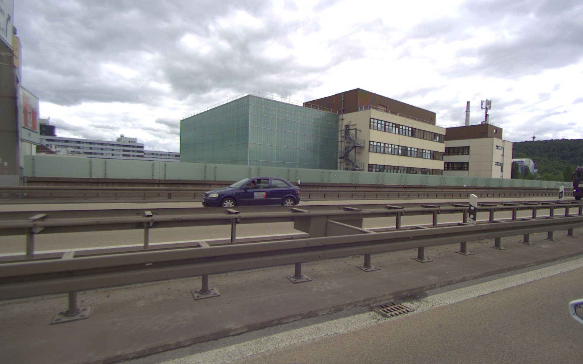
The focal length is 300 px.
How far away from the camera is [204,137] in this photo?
63701 millimetres

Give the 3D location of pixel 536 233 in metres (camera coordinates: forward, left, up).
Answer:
(8.52, -6.91, -1.35)

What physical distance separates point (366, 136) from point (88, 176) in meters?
48.9

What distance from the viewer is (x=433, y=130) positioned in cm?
7300

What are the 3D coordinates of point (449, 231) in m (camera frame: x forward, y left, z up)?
(5.54, -2.89, -0.85)

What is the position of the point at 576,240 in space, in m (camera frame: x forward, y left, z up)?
(7.86, -7.44, -1.41)

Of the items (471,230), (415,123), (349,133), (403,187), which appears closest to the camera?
(471,230)

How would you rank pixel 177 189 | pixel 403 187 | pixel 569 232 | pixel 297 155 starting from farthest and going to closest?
pixel 297 155, pixel 403 187, pixel 177 189, pixel 569 232

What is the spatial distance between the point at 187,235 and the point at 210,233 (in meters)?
0.54

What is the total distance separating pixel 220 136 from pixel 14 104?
4370cm

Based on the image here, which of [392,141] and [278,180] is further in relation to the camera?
[392,141]

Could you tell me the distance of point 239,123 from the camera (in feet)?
170

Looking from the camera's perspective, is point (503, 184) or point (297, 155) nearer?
point (503, 184)

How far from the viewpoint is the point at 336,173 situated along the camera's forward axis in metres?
24.0

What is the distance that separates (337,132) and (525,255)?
58276mm

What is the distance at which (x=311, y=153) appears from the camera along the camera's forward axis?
2318 inches

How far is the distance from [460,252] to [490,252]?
65 centimetres

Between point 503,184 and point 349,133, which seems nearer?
point 503,184

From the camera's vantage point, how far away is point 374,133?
58.0m

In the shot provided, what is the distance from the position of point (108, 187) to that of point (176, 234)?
11.3 m

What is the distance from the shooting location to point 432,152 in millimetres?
73130

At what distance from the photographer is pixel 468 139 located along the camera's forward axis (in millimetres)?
79595

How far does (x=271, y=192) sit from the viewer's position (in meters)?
12.3
